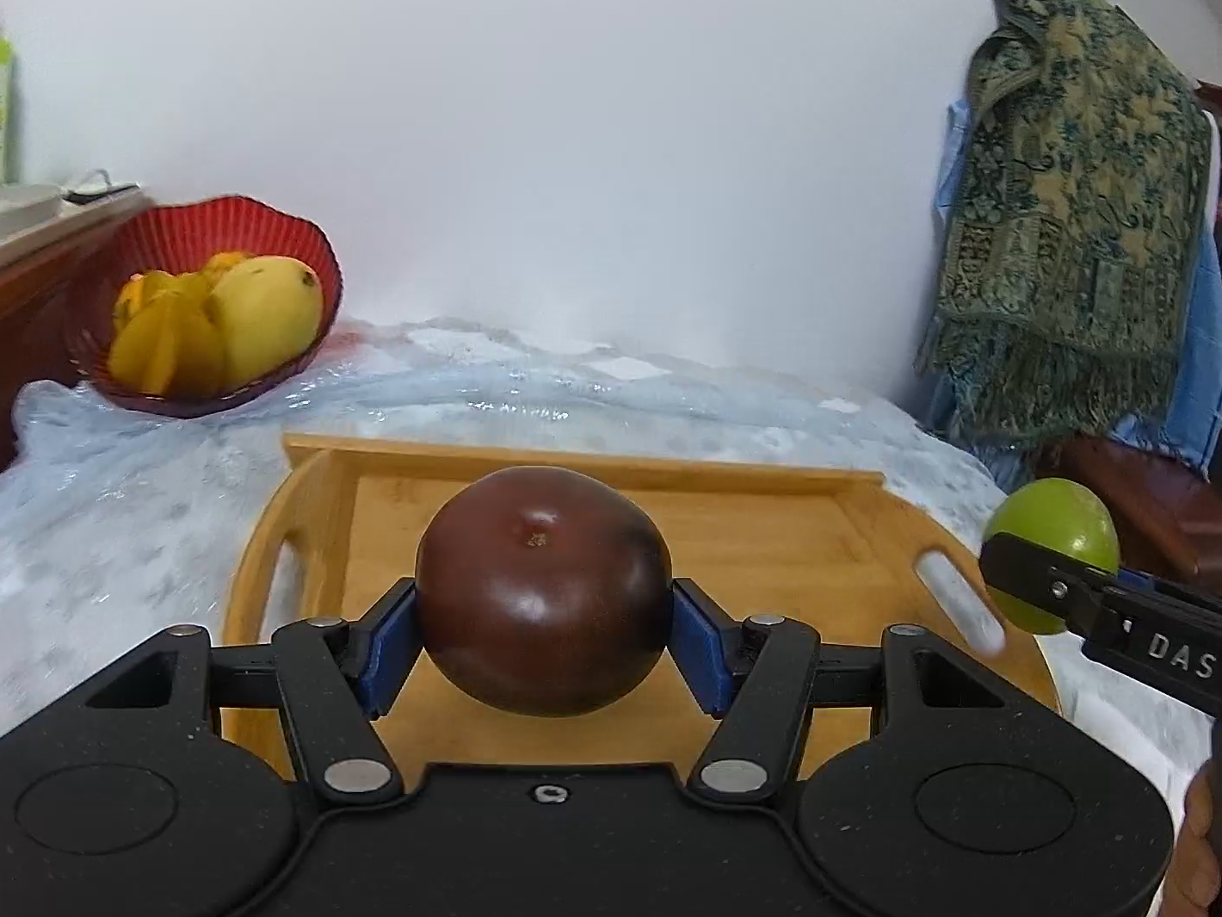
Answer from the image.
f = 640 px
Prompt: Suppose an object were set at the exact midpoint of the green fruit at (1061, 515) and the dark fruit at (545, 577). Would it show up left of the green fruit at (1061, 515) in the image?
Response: Yes.

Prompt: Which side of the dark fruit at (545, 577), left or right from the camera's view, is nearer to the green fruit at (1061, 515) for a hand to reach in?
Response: Right.

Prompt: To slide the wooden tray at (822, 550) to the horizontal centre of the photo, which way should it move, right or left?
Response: Left.

